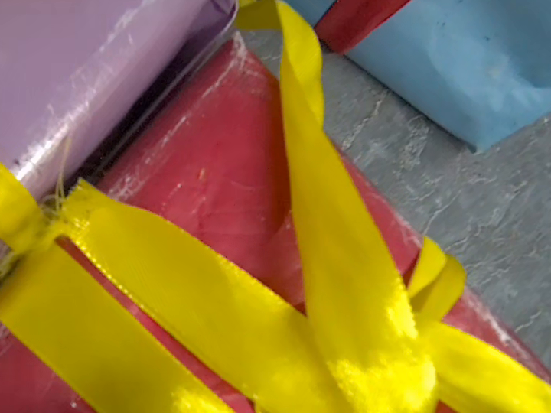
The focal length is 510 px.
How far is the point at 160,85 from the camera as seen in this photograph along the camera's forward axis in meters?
0.126

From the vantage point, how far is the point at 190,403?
9.7 cm

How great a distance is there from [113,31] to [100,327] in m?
0.058

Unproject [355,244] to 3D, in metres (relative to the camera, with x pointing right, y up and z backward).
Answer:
(0.014, -0.007, -0.104)

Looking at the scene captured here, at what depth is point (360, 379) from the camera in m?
0.099

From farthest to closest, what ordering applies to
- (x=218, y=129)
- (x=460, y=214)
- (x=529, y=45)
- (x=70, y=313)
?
(x=460, y=214) > (x=529, y=45) > (x=218, y=129) > (x=70, y=313)

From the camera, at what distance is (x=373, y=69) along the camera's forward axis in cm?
22.3

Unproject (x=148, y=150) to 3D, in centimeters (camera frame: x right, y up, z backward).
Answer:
(-2.8, 1.2, -11.2)

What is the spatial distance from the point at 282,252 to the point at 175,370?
35 mm

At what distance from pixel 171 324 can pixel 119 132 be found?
5.0 cm

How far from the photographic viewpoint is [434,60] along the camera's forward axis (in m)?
0.206

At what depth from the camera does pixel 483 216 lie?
0.241 m

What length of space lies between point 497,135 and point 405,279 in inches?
4.81

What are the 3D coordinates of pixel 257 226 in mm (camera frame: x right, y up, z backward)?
(-5, -4, -117)

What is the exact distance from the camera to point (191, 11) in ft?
0.397

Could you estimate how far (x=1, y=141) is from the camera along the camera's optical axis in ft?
0.309

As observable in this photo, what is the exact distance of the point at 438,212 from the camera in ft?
0.765

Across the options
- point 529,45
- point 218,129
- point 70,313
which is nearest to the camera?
point 70,313

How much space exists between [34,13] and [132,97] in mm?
26

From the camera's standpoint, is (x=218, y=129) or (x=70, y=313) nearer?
(x=70, y=313)

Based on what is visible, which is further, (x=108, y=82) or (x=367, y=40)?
(x=367, y=40)

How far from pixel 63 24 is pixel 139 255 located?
47 mm

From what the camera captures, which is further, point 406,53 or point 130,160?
point 406,53
